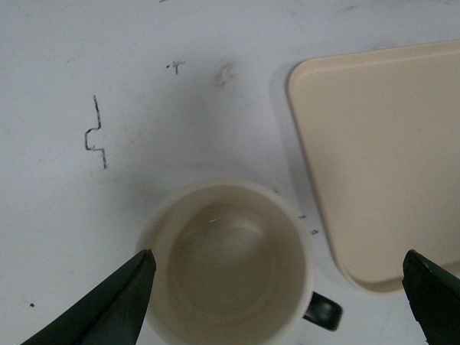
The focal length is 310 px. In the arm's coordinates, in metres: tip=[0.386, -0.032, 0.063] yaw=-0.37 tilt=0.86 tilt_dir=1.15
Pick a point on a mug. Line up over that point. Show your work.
Mug: at (230, 245)
Spot straight below the gripper: (240, 276)
Gap right in the picture ≈ -0.008 m
Gap up in the picture ≈ 0.024 m
Picture right, in the arm's axes = (cos(yaw), sin(yaw)) = (cos(-0.37), sin(-0.37)) = (0.932, -0.362)
Picture up, in the arm's axes = (-sin(yaw), cos(yaw)) = (0.362, 0.932)
Move = gap right * picture right + gap up * picture up = -0.008 * (0.932, -0.362) + 0.024 * (0.362, 0.932) = (0.001, 0.025) m
New position = tip + move = (0.386, -0.032) + (0.001, 0.025) = (0.387, -0.007) m
Distance to move = sqrt(0.001^2 + 0.025^2) = 0.025 m
Already lined up (within 0.02 m)? 0.025 >= 0.02, so no
